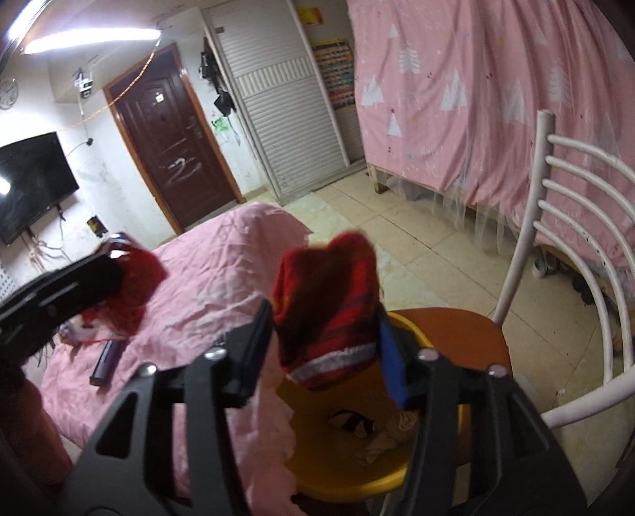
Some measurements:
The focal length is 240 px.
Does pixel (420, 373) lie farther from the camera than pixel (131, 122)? no
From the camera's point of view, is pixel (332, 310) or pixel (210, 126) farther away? pixel (210, 126)
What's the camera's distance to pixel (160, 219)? 229 centimeters
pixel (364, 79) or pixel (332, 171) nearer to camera pixel (364, 79)
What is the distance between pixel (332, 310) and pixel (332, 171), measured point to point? 225 centimeters
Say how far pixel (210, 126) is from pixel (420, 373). 265 centimeters
